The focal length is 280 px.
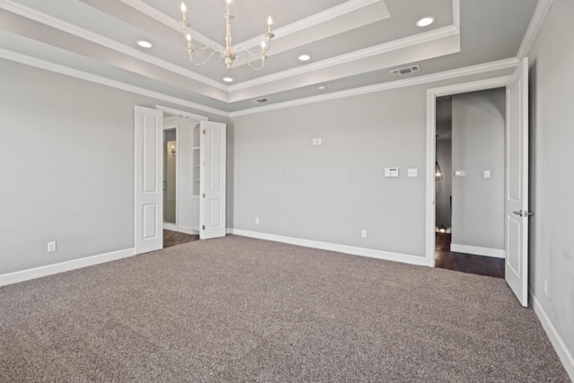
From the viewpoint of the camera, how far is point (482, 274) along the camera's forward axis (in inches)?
146

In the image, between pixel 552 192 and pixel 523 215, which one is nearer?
pixel 552 192

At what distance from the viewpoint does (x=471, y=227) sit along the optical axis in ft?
15.5

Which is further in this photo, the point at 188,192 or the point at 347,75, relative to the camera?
the point at 188,192

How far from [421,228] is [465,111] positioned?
88.2 inches

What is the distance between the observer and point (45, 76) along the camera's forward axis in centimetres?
348

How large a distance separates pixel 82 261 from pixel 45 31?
9.20 ft

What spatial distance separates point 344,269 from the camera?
12.6 feet

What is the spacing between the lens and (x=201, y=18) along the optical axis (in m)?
3.17

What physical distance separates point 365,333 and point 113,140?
4177 mm

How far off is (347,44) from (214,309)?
3.41 metres

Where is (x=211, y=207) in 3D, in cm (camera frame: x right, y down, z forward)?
(-152, 32, 565)

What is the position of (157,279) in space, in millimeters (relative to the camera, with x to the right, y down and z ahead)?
(-1566, 1062, 3414)

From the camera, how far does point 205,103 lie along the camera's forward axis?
5.39 meters

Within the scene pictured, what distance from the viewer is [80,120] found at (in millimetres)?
3816

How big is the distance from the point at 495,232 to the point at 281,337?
418 centimetres

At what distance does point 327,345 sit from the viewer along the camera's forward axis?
6.77 ft

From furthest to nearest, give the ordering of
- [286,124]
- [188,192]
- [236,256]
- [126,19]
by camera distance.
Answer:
1. [188,192]
2. [286,124]
3. [236,256]
4. [126,19]

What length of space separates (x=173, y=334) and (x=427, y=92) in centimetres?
420

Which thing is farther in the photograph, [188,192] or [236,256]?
[188,192]

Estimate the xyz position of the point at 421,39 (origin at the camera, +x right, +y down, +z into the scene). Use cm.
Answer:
(160, -181, 335)

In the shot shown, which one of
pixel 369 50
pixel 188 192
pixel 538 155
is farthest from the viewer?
pixel 188 192

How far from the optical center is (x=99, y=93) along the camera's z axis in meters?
4.00
